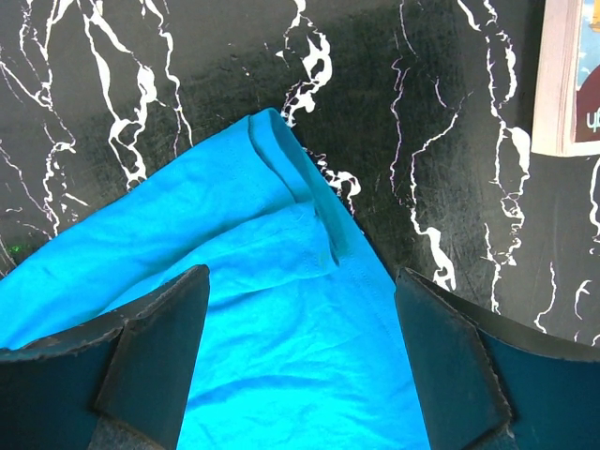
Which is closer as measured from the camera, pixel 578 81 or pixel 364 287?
pixel 578 81

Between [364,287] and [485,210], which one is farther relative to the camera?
[364,287]

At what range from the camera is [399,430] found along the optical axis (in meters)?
0.275

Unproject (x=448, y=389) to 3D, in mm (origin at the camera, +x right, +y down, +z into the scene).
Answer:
(38, 42, 96)

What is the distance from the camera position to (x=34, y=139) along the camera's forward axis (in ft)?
0.803

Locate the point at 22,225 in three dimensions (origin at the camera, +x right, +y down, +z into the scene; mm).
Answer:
(-206, -3, 266)

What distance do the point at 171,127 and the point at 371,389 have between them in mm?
228

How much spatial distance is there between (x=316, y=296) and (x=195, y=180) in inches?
4.30

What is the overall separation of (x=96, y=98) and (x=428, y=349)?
0.240 meters

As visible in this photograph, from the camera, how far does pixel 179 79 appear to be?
221mm

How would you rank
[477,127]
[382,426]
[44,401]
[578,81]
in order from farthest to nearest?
[382,426] → [477,127] → [578,81] → [44,401]

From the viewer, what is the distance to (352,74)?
20.8 cm

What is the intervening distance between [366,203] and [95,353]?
0.182 metres

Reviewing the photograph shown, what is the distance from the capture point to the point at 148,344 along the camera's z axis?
0.094 meters

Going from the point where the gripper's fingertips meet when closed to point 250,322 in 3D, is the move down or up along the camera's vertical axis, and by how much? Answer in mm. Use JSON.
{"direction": "down", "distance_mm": 46}

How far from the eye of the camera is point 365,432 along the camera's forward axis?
0.279 m

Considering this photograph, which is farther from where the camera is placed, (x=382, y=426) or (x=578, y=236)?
(x=382, y=426)

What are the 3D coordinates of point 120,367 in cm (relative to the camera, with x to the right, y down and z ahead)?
(-4.0, 3.0, 8.0)

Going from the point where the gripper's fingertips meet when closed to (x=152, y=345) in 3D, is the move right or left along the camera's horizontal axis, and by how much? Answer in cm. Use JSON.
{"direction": "left", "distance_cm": 3.8}

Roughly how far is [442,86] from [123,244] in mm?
223

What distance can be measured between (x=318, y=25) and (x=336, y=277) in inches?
5.93

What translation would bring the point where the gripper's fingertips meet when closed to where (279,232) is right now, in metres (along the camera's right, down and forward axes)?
(-0.013, -0.018, 0.083)

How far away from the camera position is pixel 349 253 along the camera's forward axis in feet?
0.776

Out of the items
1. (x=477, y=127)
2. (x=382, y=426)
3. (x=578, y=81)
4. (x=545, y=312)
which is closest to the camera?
(x=578, y=81)

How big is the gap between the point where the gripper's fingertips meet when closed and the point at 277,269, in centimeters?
8.9

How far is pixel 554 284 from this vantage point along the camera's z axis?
0.752 ft

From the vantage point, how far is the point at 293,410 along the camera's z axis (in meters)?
0.282
